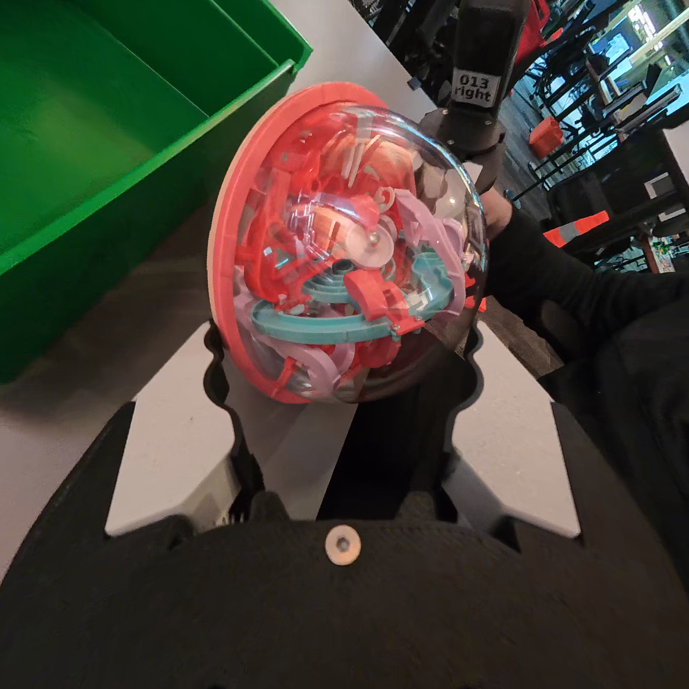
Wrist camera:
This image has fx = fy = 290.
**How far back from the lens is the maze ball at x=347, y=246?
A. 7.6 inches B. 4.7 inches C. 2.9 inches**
B

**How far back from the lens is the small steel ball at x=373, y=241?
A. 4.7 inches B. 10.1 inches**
A

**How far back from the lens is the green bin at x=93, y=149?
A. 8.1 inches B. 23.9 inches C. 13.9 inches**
A

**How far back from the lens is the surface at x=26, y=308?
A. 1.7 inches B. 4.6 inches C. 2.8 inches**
B

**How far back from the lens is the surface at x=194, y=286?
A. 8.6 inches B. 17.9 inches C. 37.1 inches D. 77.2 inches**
A

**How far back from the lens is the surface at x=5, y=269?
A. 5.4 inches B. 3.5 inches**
B

